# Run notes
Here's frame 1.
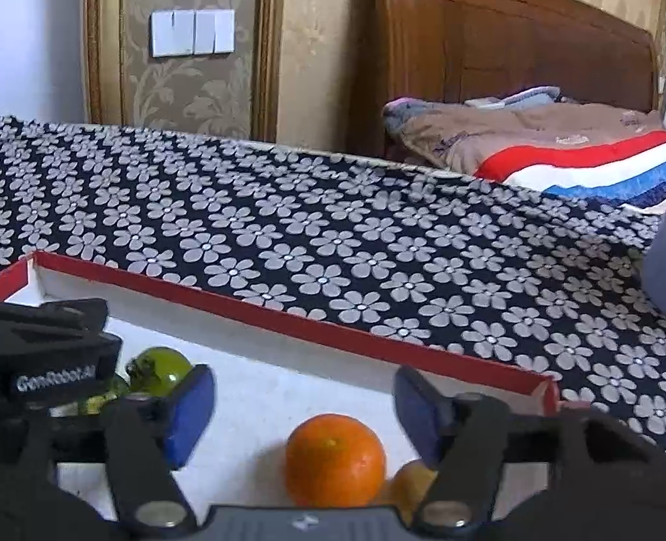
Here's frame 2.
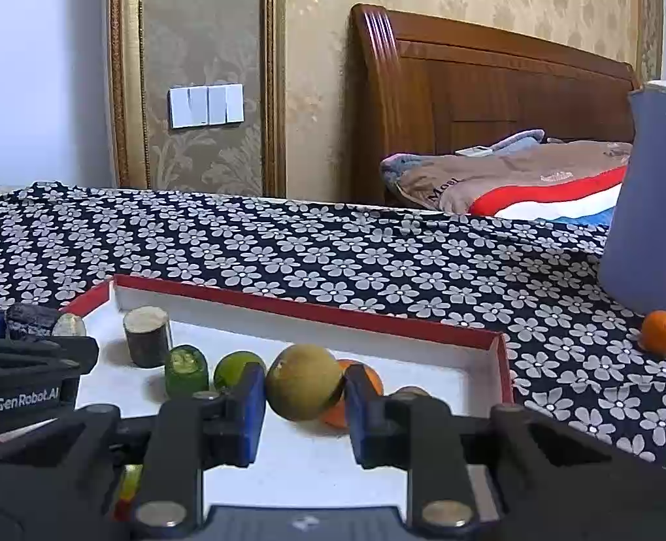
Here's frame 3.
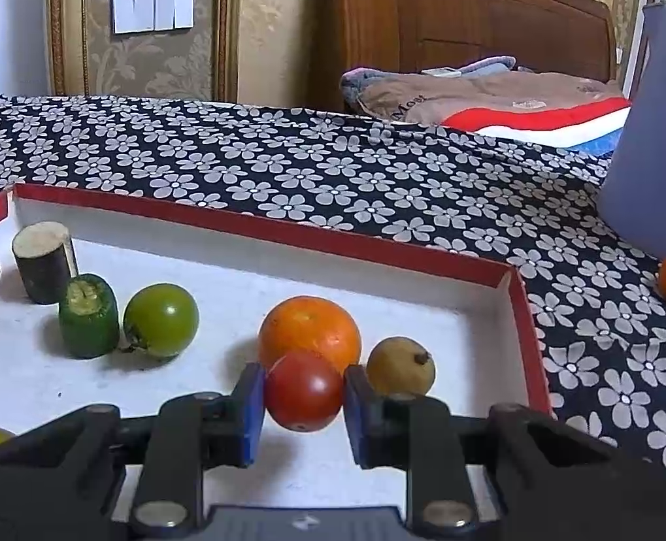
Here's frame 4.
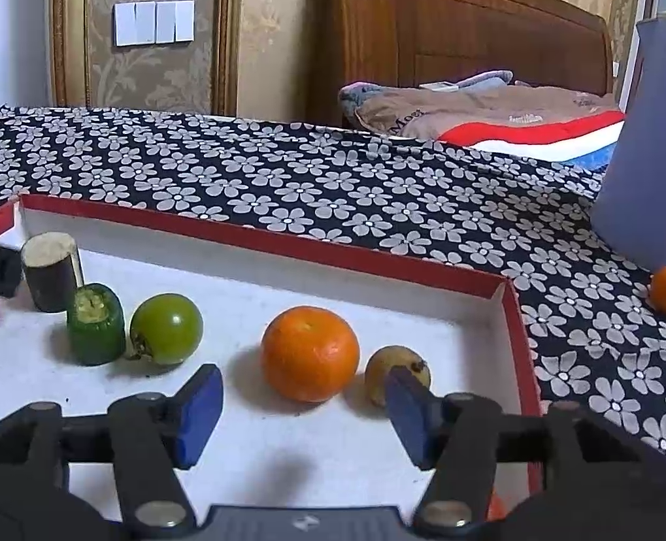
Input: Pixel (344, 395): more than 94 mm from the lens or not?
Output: Yes.
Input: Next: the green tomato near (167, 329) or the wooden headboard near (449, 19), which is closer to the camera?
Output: The green tomato.
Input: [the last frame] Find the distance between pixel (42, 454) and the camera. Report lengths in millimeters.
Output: 66 mm.
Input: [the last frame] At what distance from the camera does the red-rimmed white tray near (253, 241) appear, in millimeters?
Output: 270 mm.
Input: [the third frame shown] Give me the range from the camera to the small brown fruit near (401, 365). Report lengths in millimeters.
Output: 197 mm.
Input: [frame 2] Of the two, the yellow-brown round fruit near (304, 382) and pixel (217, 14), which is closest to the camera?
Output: The yellow-brown round fruit near (304, 382).
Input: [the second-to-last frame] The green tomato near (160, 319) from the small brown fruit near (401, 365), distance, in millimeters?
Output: 103 mm.
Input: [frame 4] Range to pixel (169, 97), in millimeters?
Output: 966 mm.
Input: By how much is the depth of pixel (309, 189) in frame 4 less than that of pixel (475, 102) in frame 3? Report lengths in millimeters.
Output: 610 mm.
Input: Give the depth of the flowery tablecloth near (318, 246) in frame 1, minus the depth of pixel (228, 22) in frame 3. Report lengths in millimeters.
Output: -561 mm.
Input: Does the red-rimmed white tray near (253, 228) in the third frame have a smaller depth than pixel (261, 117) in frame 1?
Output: Yes.
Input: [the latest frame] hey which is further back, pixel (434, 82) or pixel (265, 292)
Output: Pixel (434, 82).
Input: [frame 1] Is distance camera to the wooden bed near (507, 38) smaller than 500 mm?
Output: No.
